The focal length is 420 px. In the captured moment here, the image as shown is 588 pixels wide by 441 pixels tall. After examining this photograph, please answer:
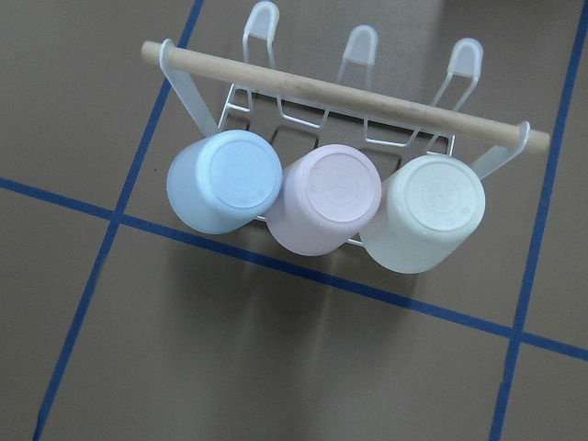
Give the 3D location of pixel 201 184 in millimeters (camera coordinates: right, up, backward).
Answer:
(-57, 21, -259)

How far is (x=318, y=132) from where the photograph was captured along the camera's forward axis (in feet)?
1.408

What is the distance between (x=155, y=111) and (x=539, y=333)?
0.434 metres

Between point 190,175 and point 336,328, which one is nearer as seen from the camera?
point 190,175

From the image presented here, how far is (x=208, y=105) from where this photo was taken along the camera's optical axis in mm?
440

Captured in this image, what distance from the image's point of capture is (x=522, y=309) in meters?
0.398

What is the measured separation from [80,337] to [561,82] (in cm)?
54.2

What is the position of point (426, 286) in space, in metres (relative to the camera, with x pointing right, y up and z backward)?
(0.125, -0.064, -0.404)

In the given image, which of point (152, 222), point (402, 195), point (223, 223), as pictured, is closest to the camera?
point (402, 195)

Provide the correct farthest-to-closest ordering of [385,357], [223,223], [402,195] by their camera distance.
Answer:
[385,357] → [223,223] → [402,195]

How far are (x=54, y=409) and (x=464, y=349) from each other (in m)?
0.384

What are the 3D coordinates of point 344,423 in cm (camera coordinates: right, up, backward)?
(4.5, -18.5, -38.5)

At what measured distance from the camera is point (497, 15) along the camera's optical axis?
0.449 m

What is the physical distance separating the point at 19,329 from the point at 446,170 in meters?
0.408

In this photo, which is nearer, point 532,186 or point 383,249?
point 383,249

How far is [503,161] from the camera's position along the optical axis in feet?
0.867

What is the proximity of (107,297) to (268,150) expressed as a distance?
0.799ft

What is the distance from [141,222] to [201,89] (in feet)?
0.496

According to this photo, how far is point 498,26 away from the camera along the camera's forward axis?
0.447 m

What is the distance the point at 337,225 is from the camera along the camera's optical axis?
259 millimetres

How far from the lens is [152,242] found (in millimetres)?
417

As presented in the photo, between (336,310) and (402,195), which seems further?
(336,310)

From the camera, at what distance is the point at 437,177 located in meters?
0.258
